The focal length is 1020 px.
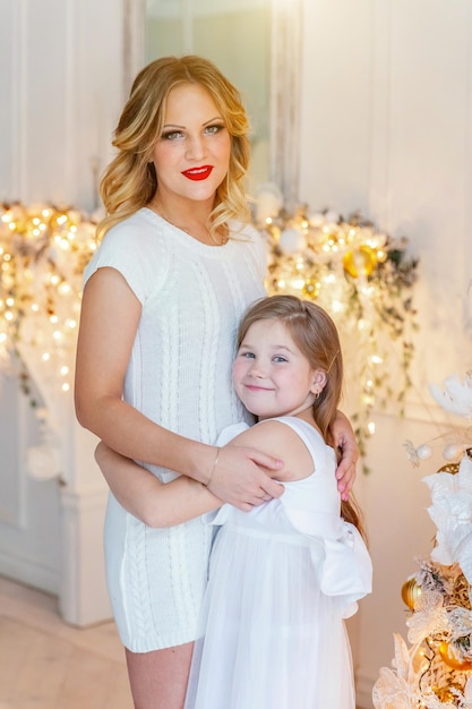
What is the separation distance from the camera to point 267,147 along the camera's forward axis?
3.53m

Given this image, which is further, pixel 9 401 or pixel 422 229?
pixel 9 401

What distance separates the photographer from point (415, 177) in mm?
3006

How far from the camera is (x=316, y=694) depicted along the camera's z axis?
161 cm

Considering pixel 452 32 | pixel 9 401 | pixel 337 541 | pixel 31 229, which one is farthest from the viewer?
pixel 9 401

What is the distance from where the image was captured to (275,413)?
5.50 feet

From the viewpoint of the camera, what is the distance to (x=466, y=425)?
2912mm

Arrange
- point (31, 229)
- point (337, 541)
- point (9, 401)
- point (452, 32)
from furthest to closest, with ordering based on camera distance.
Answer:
1. point (9, 401)
2. point (31, 229)
3. point (452, 32)
4. point (337, 541)

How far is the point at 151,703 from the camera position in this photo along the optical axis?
1646 mm

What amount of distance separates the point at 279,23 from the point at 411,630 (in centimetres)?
225

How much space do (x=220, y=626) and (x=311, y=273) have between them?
5.42 ft

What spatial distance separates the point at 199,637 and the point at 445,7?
201 cm

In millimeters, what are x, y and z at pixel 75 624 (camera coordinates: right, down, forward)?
(-612, 1028, 3877)

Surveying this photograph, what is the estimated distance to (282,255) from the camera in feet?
10.3

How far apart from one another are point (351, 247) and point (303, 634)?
1.63 meters

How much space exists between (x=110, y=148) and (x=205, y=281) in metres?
2.27

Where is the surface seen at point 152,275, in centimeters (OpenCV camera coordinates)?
(-14, -13, 164)

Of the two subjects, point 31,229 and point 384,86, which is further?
point 31,229

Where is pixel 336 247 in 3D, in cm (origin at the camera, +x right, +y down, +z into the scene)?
(30, -32, 304)

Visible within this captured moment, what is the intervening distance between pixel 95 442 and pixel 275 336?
2.30 meters

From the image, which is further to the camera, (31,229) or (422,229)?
(31,229)

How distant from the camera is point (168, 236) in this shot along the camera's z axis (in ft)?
5.58

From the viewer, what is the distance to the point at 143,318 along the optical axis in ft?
5.43
